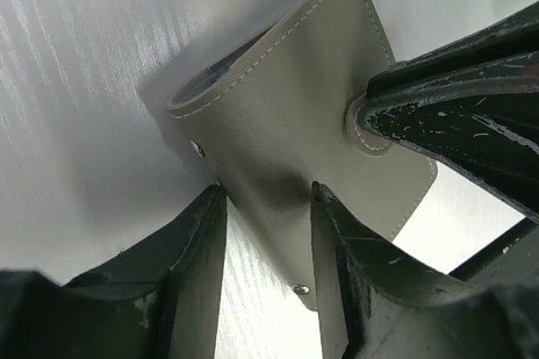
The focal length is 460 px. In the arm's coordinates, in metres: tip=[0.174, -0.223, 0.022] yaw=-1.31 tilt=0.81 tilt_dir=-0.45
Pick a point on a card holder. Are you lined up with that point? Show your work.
Card holder: at (282, 102)
Where the gripper would land if it went straight down: (267, 196)
Error right in the image ≈ 0.004 m
Error up in the image ≈ 0.031 m
Image right, in the arm's axes = (cos(yaw), sin(yaw)) = (cos(-1.31), sin(-1.31)) = (0.258, -0.966)
Image up, in the arm's axes = (-sin(yaw), cos(yaw)) = (0.966, 0.258)
Move = error right · image right + error up · image up = 0.004 · (0.258, -0.966) + 0.031 · (0.966, 0.258) = (0.031, 0.004) m
Goal = tip + move = (0.174, -0.223) + (0.031, 0.004) = (0.205, -0.219) m
Distance to move = √(0.031² + 0.004²) = 0.031 m
Lined up (within 0.02 m)? 0.031 ≥ 0.02, so no
